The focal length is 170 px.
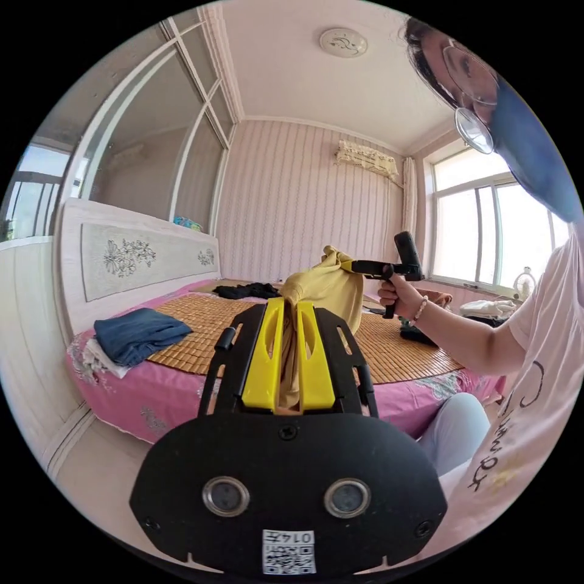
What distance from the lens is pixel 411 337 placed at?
0.920 m

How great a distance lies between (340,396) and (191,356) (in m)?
0.640

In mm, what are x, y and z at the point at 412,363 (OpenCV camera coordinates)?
(549, 303, 643)

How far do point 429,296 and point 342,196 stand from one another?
2090 millimetres

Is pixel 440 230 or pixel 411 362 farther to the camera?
pixel 440 230

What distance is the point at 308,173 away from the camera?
221.7 cm

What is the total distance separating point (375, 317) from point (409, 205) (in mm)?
2320

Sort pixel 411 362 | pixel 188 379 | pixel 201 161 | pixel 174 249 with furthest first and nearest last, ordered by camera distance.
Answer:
pixel 201 161 → pixel 174 249 → pixel 411 362 → pixel 188 379

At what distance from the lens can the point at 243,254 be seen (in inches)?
97.61

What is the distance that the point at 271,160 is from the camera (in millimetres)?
2114

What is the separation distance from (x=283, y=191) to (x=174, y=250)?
1.777 m

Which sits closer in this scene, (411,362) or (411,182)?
(411,362)

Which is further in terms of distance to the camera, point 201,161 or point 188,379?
point 201,161

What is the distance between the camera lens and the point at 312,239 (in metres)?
2.504

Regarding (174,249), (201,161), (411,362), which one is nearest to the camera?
(411,362)

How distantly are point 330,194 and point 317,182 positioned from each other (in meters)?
0.268

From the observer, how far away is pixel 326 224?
2.452m

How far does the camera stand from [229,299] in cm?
139.5

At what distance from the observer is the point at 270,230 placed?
2.420 metres

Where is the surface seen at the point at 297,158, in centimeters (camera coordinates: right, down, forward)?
(5.9, -215.7, 213.3)

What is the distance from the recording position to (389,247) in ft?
8.539

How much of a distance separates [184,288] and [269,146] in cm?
244.7

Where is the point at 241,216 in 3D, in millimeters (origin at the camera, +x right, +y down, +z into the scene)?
(-772, -1220, 2327)
